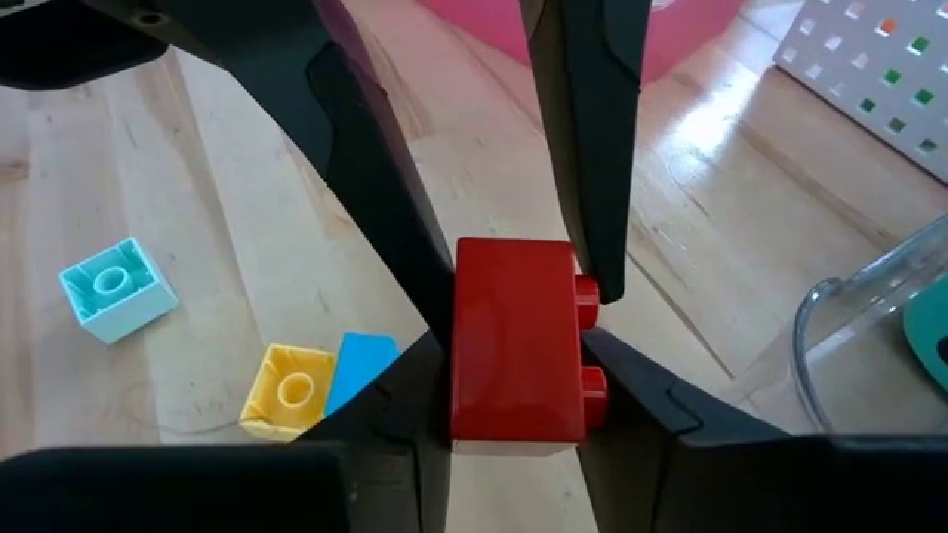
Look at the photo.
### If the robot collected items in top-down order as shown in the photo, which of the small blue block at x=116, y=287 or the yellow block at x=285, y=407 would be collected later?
the yellow block

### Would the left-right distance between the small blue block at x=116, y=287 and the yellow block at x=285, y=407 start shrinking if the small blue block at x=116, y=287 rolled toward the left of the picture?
no

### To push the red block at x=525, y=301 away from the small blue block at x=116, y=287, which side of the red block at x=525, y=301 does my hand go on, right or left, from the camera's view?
left

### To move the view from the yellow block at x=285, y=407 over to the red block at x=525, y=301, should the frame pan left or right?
right

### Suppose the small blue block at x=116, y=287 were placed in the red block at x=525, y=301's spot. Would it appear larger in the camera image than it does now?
yes

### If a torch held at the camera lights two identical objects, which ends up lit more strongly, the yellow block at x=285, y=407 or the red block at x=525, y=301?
the red block

